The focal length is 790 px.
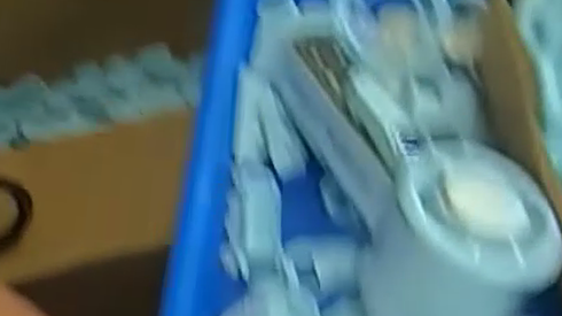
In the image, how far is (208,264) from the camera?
0.34 meters

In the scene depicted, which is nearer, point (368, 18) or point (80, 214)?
point (368, 18)

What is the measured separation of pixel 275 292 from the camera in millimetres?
325

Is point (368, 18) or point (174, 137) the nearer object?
point (368, 18)

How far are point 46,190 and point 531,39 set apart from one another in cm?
56.0

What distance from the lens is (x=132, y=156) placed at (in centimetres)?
75.4

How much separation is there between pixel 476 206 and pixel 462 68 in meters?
0.12

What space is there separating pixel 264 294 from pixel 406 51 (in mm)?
149

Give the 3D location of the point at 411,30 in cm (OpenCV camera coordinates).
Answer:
(6.6, -6.4, 40.1)

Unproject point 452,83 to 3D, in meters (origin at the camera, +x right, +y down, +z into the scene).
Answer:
(0.082, -0.036, 0.379)

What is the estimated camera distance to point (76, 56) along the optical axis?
87.7cm

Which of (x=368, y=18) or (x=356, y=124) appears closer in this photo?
(x=356, y=124)

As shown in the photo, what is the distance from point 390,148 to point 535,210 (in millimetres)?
57

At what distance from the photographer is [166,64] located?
89.1 cm

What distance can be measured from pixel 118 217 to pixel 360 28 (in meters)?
0.44

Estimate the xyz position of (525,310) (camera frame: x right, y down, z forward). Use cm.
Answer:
(9.7, 6.0, 32.0)

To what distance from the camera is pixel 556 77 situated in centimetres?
31.3

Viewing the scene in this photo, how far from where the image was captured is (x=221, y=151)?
0.35 metres

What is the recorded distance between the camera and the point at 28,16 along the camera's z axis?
2.739 ft

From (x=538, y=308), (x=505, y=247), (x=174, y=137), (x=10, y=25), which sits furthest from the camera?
(x=10, y=25)

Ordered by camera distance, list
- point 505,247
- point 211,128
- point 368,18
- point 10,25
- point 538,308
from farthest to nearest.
point 10,25 > point 368,18 > point 211,128 > point 538,308 > point 505,247

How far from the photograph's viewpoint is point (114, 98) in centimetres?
91.5

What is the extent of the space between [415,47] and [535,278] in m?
0.17
